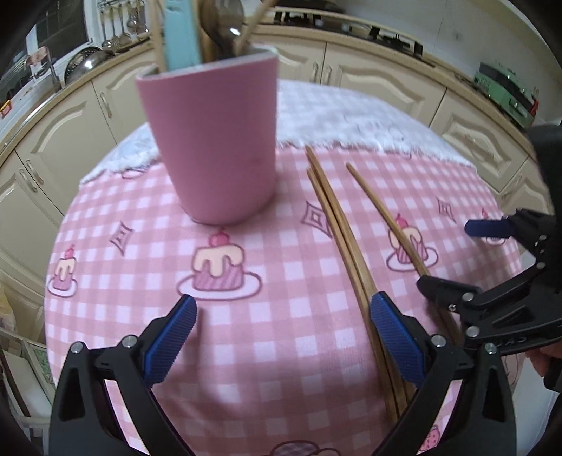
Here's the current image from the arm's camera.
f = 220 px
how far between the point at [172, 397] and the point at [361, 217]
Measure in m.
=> It's about 0.186 meters.
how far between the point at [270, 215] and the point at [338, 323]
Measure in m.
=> It's about 0.090 meters.
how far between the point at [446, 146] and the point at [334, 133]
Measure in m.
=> It's about 0.207 meters.
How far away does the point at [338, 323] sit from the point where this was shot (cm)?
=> About 12.2 centimeters from the camera.
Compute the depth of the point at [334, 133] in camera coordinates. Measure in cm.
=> The point at [334, 133] sits about 21.9 centimeters away.
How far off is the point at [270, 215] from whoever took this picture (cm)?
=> Estimated at 16.0 centimeters.
